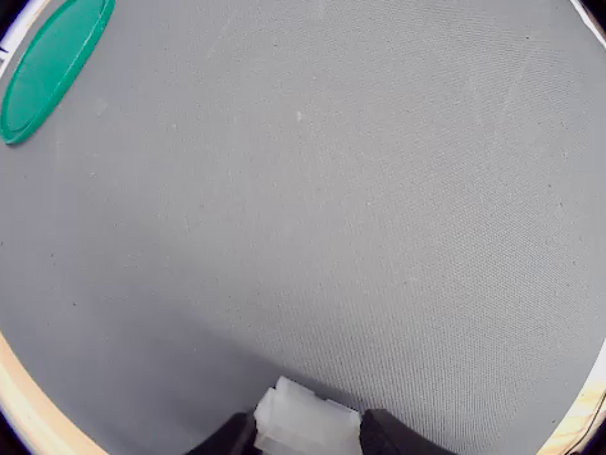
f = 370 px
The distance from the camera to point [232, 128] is 3.4 inches.
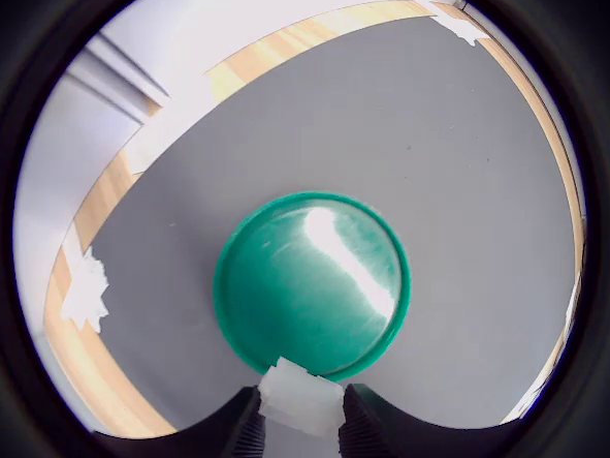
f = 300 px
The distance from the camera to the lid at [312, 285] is 4.8 inches.
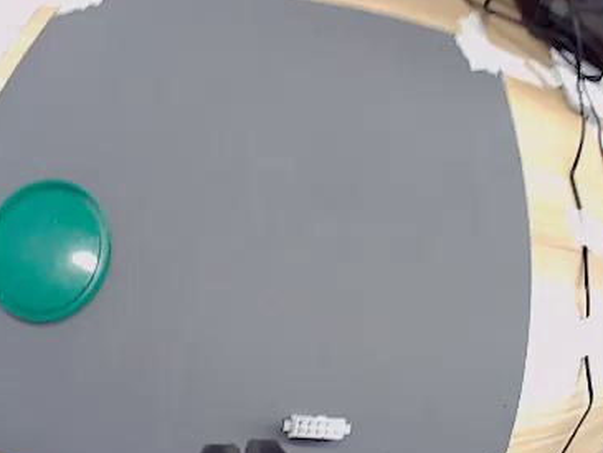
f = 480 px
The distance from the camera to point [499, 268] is 9.9 inches.
